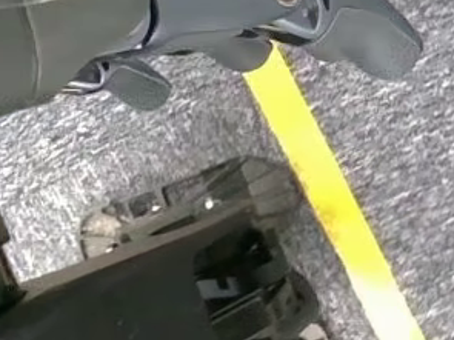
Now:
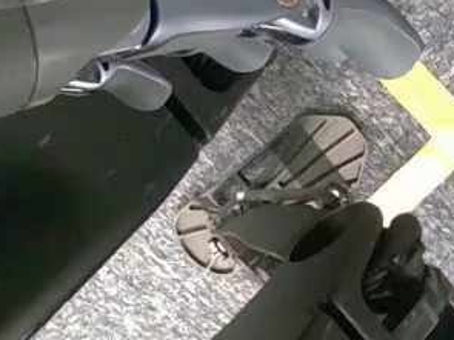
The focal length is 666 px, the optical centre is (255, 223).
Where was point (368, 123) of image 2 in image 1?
[339, 336]
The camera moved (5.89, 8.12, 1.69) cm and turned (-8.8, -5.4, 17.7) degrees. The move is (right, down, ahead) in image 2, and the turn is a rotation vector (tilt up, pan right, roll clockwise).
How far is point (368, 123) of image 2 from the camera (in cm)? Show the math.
Match in image 1: (339, 336)
Lens distortion: small
Without the rotation = (339, 336) rotated by (8.8, 5.4, -17.7) degrees = (417, 195)
Disparity in y = 195 − 123 = 72 px
Pixels from centre = 195 − 223 = -28 px
Depth = (focal length × move down − pixels from centre × move ahead) ÷ disparity = (666 × 8.12 − (-28) × 1.69) ÷ 72 = (5407.92 − (-47.32)) ÷ 72 = 5455.24 ÷ 72 = 75.8 cm
